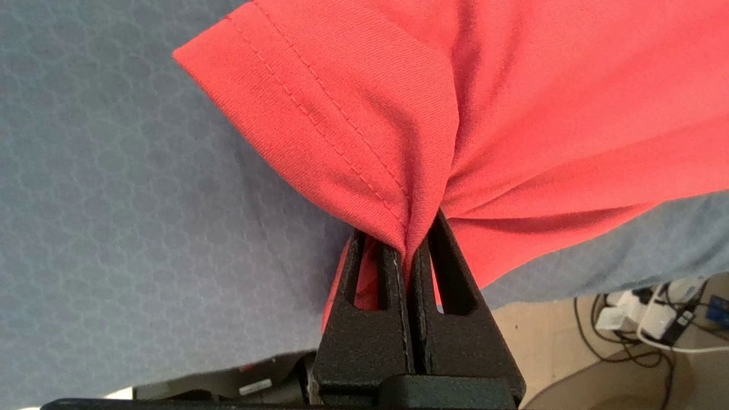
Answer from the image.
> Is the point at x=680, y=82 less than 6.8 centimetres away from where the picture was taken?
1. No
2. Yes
1
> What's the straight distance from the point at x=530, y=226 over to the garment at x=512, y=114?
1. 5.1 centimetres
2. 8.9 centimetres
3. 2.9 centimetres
1
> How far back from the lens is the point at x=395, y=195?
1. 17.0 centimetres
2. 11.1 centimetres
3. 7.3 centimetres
2
